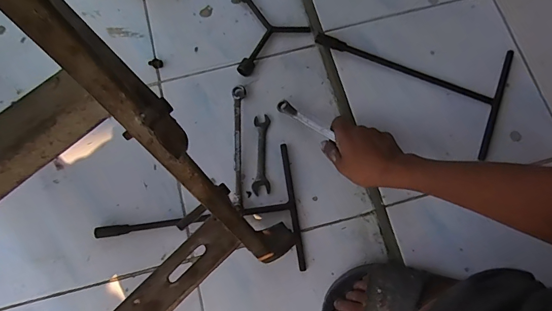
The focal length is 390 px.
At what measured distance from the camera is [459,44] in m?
0.64

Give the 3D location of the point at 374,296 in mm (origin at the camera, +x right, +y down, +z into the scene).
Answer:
(128, 184, 509)

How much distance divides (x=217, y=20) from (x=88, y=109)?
0.50 m

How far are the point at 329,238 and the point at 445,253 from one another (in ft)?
0.54

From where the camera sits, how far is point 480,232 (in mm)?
542

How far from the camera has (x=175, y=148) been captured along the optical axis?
0.30 m

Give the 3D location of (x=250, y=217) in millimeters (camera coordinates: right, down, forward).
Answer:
(-39, 94, 596)

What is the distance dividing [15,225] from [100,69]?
19.80 inches

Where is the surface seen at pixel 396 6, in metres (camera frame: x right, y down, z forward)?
(0.205, -0.253, 0.663)

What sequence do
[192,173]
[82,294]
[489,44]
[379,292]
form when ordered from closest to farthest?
[192,173] → [379,292] → [82,294] → [489,44]

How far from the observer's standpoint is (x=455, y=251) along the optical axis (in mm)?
544

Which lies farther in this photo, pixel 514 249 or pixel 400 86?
pixel 400 86

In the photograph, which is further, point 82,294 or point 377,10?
point 377,10

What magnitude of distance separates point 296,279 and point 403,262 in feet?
0.51

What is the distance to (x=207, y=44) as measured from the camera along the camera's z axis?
0.69 meters

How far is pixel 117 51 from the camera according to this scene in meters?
0.68

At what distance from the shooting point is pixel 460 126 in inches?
23.30

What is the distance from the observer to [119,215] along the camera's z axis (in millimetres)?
604

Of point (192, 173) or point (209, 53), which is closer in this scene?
point (192, 173)

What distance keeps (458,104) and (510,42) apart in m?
0.15

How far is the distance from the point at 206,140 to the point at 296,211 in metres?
0.19

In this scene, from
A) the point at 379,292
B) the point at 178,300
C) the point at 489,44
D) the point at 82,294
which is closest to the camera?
the point at 178,300

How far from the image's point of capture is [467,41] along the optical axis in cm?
64.3
